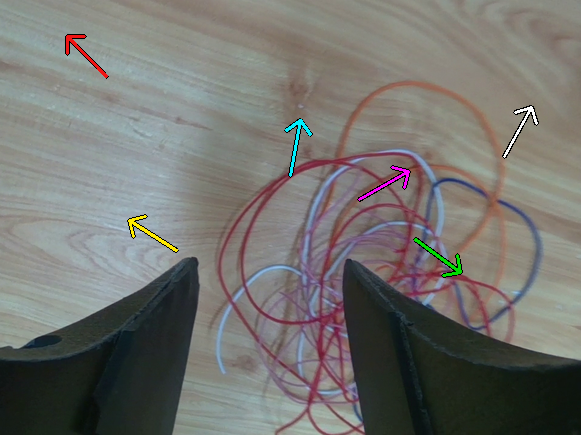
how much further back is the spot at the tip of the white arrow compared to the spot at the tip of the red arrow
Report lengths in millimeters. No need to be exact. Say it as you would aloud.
sixty-three millimetres
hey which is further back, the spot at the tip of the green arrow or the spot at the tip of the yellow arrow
the spot at the tip of the green arrow
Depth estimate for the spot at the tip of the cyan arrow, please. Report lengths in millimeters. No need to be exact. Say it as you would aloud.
two hundred thirty-two millimetres
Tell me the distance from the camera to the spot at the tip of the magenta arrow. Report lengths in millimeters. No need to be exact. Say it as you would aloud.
two hundred fifty-one millimetres
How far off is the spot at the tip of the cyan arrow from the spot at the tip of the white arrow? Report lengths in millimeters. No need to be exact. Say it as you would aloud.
one hundred fifty-four millimetres
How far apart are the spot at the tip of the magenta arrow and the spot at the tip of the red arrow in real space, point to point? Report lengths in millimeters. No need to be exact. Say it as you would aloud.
two hundred eight millimetres
